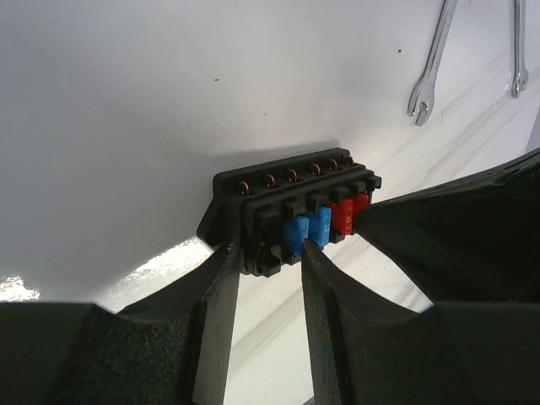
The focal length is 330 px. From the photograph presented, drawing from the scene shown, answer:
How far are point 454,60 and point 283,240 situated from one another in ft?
0.79

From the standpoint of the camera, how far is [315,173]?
0.18m

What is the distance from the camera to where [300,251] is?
15.0 cm

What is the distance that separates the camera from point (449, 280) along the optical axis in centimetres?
13.6

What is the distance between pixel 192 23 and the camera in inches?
4.95

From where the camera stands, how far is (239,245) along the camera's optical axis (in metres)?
0.14

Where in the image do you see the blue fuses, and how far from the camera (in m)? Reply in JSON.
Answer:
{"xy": [305, 230], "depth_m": 0.149}

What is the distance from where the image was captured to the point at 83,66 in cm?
10.6

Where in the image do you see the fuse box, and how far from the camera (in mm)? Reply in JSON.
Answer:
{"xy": [291, 211], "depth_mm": 147}

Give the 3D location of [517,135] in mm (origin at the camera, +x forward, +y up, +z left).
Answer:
(466, 98, -353)

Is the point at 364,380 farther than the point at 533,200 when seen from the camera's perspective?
No

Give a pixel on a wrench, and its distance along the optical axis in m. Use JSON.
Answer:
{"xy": [432, 59], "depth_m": 0.250}

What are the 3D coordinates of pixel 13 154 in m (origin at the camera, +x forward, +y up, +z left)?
(0.101, 0.015, 0.079)

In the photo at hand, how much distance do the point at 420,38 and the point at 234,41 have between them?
0.16 meters

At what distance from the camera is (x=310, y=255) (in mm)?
127

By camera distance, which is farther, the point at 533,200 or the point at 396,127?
the point at 396,127

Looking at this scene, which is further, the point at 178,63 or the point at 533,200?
the point at 178,63

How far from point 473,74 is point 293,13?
245mm

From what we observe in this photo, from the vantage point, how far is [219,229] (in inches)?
5.99

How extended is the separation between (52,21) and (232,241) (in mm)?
96
